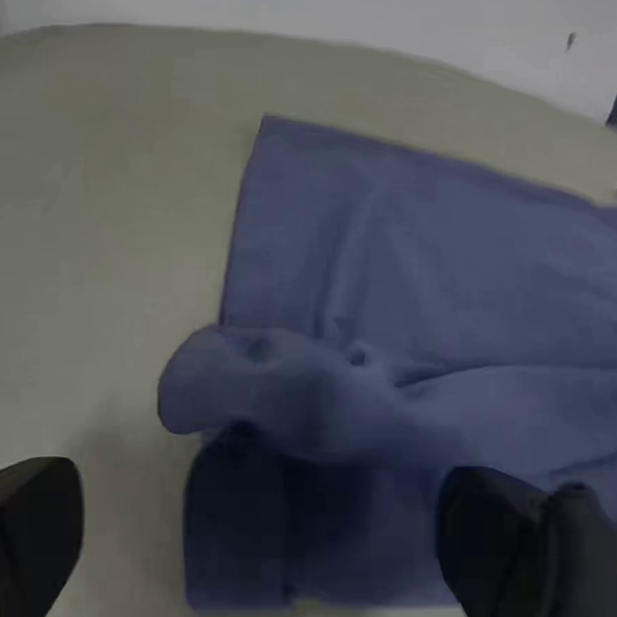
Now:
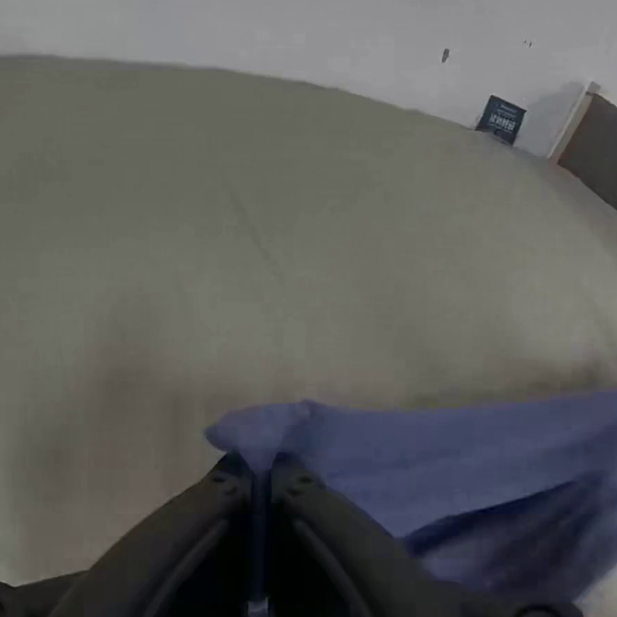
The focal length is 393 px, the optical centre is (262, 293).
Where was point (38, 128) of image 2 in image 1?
[124, 71]
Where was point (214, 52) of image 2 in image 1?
[325, 25]
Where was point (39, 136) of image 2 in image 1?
[123, 77]
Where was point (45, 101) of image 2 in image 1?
[136, 53]
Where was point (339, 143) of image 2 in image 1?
[476, 111]
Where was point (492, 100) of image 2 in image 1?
out of view
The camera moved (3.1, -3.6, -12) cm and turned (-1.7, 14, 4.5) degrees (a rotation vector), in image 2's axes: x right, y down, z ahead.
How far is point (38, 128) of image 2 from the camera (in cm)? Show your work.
Match in image 1: (124, 71)
Lens distortion: too large to triangulate
Depth by eye ≈ 49.3 cm
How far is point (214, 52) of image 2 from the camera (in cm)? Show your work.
Match in image 1: (325, 25)
Lens distortion: too large to triangulate
Depth by eye ≈ 88.9 cm
